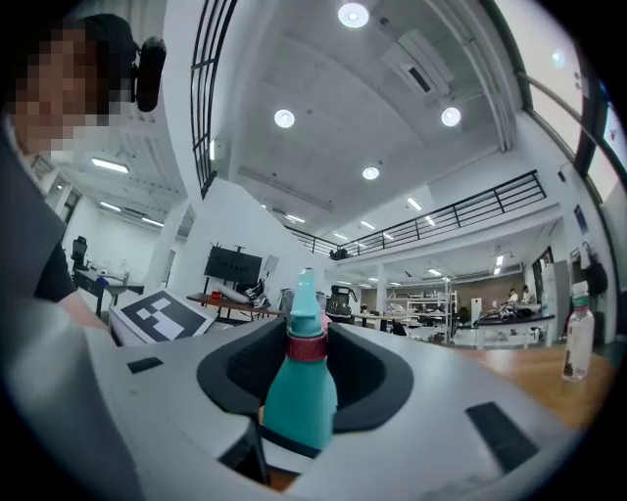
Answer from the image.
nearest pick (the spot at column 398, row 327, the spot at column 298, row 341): spot at column 298, row 341
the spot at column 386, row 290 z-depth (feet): 12.8
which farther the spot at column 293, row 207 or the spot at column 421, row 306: spot at column 293, row 207
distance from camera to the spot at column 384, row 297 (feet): 12.2
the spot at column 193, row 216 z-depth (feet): 9.1
